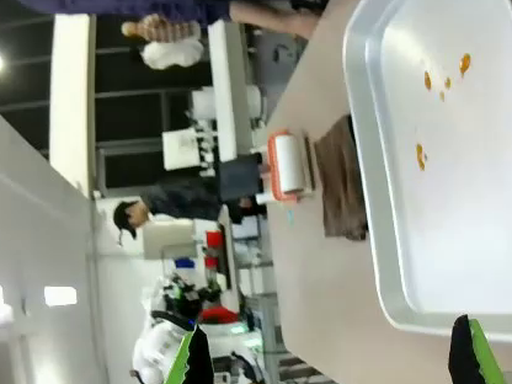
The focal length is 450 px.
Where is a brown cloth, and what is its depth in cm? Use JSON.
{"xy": [336, 148], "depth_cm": 63.5}
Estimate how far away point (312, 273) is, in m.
0.866
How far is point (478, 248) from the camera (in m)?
0.337
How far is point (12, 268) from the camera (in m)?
3.197
